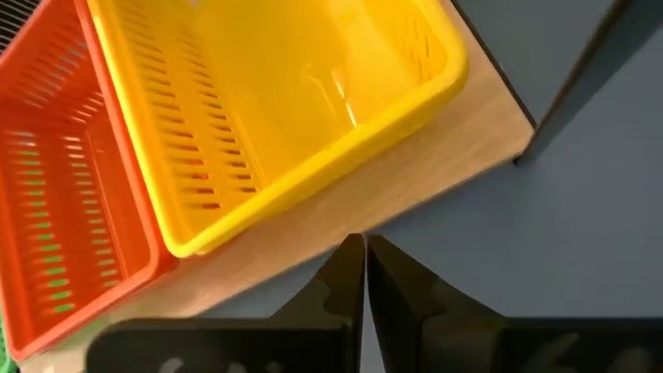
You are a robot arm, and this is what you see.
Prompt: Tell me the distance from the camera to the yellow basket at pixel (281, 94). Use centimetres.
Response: about 18.0 centimetres

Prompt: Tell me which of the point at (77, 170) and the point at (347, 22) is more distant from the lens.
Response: the point at (77, 170)

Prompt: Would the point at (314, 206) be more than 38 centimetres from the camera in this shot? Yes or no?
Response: no

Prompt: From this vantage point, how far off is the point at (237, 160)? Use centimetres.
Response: about 17.1 centimetres

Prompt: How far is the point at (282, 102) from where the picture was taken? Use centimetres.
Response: about 18.0 centimetres

